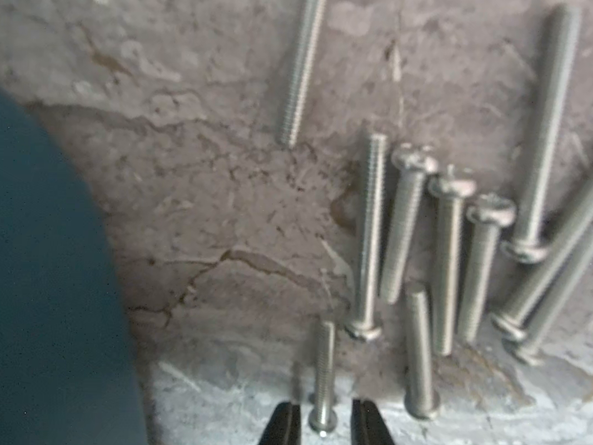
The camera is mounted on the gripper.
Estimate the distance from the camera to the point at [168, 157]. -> around 8.0 cm
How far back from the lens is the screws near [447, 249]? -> around 7.7 cm
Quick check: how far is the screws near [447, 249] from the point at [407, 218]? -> around 1.1 cm
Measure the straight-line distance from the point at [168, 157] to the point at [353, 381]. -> around 6.9 cm
